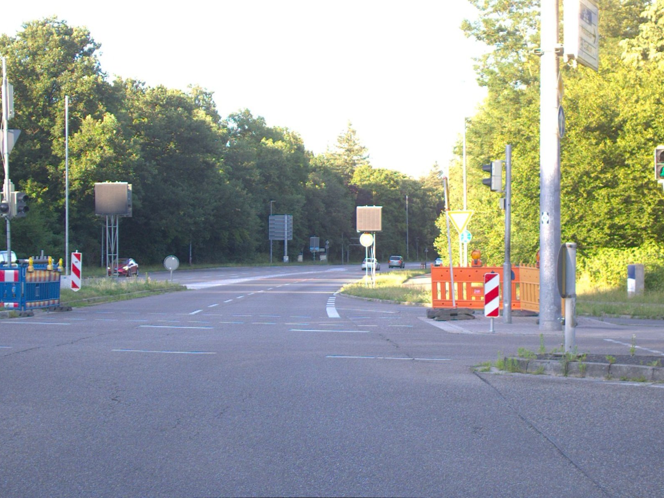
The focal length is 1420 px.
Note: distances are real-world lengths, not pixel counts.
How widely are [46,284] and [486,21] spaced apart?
4417 centimetres

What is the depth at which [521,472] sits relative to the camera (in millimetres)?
8879

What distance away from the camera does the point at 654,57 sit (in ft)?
185

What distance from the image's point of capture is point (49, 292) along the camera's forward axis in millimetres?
31708

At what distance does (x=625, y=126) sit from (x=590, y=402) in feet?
138

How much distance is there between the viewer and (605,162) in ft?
167

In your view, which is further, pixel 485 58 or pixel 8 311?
pixel 485 58

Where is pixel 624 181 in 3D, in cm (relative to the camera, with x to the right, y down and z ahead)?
(1074, -247, 5247)

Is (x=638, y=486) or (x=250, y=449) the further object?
(x=250, y=449)

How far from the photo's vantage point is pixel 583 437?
10.5 meters

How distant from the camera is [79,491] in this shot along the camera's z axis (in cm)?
833

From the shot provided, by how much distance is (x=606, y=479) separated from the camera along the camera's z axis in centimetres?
872

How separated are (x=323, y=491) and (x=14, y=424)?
12.5 ft

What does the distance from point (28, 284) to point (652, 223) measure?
24931 mm

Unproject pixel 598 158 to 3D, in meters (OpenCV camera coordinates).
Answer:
(9.66, -3.26, 51.70)

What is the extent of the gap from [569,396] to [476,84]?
5762 cm

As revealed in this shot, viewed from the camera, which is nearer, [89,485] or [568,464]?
[89,485]

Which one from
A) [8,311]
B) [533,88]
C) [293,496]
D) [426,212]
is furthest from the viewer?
[533,88]

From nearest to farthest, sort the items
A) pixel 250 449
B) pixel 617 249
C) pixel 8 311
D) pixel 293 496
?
pixel 293 496, pixel 250 449, pixel 8 311, pixel 617 249

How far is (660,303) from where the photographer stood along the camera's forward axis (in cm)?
3622

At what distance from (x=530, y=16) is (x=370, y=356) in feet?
184

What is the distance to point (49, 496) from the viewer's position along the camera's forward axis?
8.06m

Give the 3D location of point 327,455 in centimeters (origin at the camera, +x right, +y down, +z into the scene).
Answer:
(-3, 137, 953)
